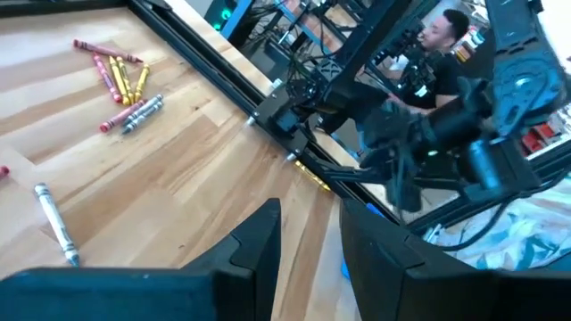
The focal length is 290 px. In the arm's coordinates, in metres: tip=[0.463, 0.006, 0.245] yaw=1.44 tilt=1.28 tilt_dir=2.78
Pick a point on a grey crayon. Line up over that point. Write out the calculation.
Grey crayon: at (54, 222)
Spot straight below the gripper: below the image
Gap right in the image: about -0.103 m
Gap up in the image: about 0.092 m
Image right, in the arm's axes = (cos(yaw), sin(yaw)) = (cos(1.44), sin(1.44)) = (0.130, 0.991)
Image up, in the arm's axes = (-sin(yaw), cos(yaw)) = (-0.991, 0.130)
Move = gap right * image right + gap up * image up = -0.103 * (0.130, 0.991) + 0.092 * (-0.991, 0.130) = (-0.105, -0.090) m
New position = tip + move = (0.463, 0.006) + (-0.105, -0.090) = (0.358, -0.084) m
Distance to move = sqrt((-0.105)^2 + (-0.090)^2) = 0.138 m
Lined up to begin with (within 0.02 m)? 0.138 >= 0.02, so no
